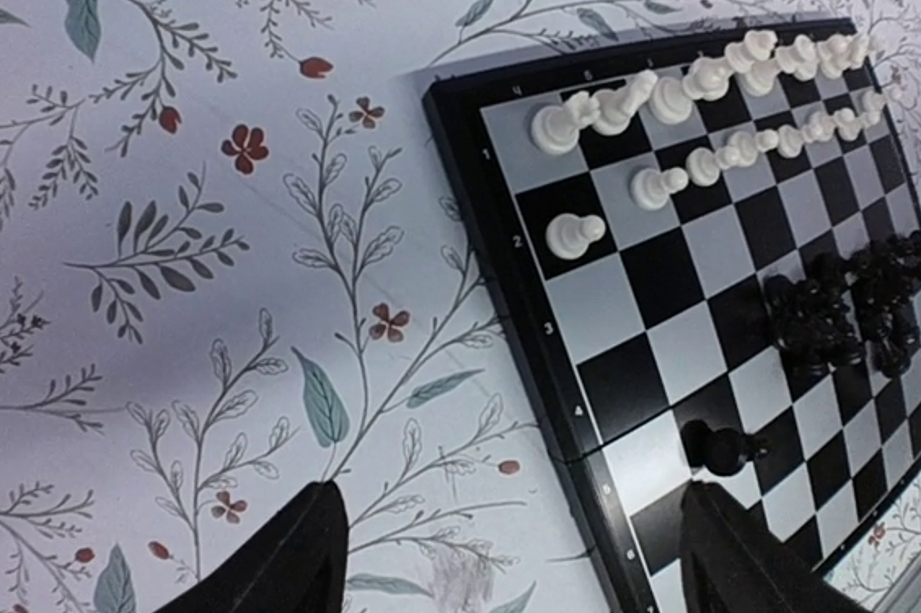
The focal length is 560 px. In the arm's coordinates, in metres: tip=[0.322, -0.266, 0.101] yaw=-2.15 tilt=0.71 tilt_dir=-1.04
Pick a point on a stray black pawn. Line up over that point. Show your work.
Stray black pawn: at (724, 450)
Where the gripper would land: (414, 427)
Error right in the image ≈ 0.112 m
Error up in the image ≈ -0.014 m
Image right, in the arm's axes = (cos(yaw), sin(yaw)) = (cos(-2.15), sin(-2.15)) = (-0.547, -0.837)
Image up, in the arm's axes = (-sin(yaw), cos(yaw)) = (0.837, -0.547)
Move = error right × image right + error up × image up = 0.112 × (-0.547, -0.837) + (-0.014) × (0.837, -0.547) = (-0.073, -0.086) m
New position = tip + move = (0.322, -0.266) + (-0.073, -0.086) = (0.249, -0.352) m
Length of the move = √((-0.073)² + (-0.086)²) = 0.113 m
Lined up to begin with (within 0.02 m)? 0.113 ≥ 0.02, so no
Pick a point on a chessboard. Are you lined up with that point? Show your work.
Chessboard: at (641, 336)
Where the gripper would land: (414, 427)
Error right in the image ≈ 0.080 m
Error up in the image ≈ 0.031 m
Image right, in the arm's axes = (cos(yaw), sin(yaw)) = (cos(-2.15), sin(-2.15)) = (-0.547, -0.837)
Image up, in the arm's axes = (-sin(yaw), cos(yaw)) = (0.837, -0.547)
Move = error right × image right + error up × image up = 0.080 × (-0.547, -0.837) + 0.031 × (0.837, -0.547) = (-0.018, -0.084) m
New position = tip + move = (0.322, -0.266) + (-0.018, -0.084) = (0.304, -0.350) m
Length of the move = √((-0.018)² + (-0.084)²) = 0.086 m
Lined up (within 0.02 m)? 0.086 ≥ 0.02, so no
